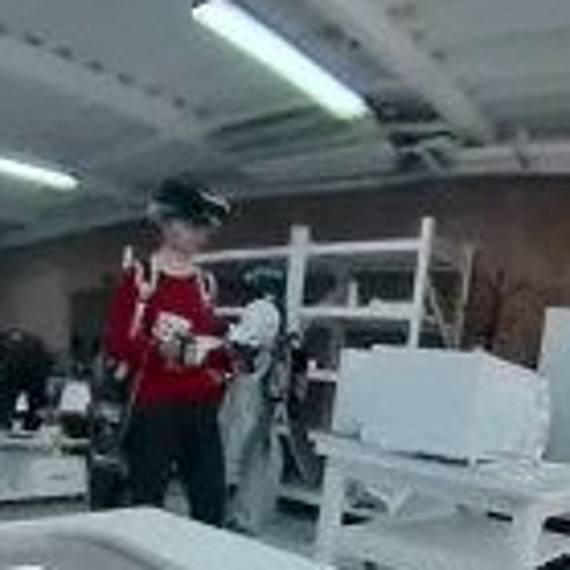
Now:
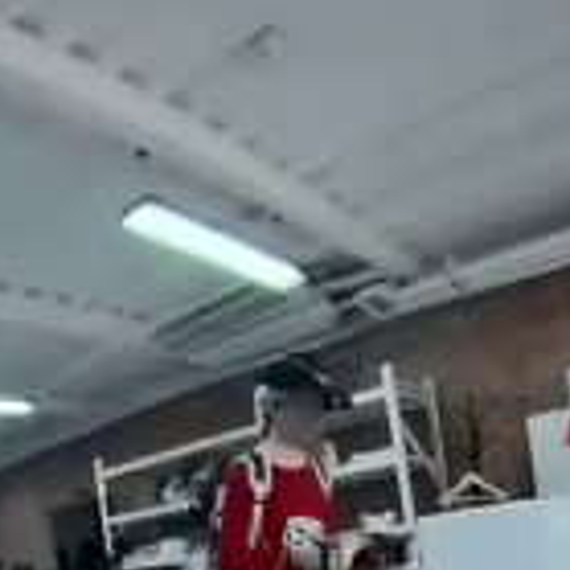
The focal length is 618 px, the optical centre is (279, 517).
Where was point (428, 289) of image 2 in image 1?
[494, 156]
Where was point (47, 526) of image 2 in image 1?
[67, 306]
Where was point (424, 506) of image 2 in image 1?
hidden
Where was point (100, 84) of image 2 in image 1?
out of view
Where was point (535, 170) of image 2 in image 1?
out of view
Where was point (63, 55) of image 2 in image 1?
out of view
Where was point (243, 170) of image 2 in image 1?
out of view
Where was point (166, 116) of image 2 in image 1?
out of view
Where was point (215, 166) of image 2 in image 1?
out of view
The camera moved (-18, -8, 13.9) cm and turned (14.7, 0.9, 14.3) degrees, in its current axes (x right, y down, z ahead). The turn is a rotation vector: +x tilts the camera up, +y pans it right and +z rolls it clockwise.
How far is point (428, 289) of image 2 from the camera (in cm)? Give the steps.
Same point in image 1: (494, 156)
Lens distortion: too large to triangulate
Estimated depth: about 381.4 cm
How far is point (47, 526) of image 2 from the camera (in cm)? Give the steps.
Same point in image 1: (67, 306)
Lens distortion: too large to triangulate
Estimated depth: about 557.7 cm
